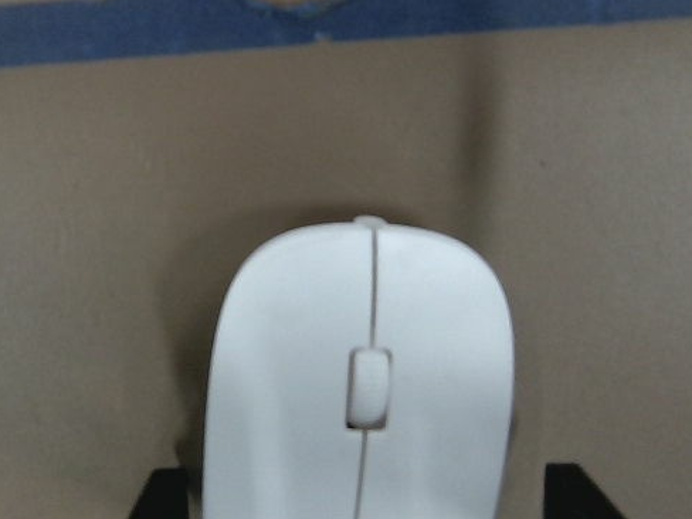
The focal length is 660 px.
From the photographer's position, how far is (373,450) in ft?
0.41

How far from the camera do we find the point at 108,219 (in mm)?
121

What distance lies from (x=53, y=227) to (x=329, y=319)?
55 mm

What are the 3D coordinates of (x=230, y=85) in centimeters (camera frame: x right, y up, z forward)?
(-2.0, 3.0, 11.3)

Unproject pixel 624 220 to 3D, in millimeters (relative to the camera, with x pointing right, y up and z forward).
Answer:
(55, 8, 132)

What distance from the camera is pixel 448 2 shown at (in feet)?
0.37

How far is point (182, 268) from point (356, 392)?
4.1cm

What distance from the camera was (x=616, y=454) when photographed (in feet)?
0.52

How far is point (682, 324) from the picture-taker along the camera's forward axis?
0.472ft

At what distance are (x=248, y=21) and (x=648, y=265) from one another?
9.3cm

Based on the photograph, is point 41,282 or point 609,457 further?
point 609,457

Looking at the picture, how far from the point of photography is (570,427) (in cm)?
15.2

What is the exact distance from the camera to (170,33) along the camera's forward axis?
0.11 m

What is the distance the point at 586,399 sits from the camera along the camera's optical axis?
0.15m

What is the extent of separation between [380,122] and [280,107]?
18 millimetres

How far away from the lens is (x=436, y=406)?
4.83 inches

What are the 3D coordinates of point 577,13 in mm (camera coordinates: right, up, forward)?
(40, 43, 115)

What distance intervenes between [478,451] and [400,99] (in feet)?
0.22

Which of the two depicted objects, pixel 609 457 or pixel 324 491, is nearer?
pixel 324 491
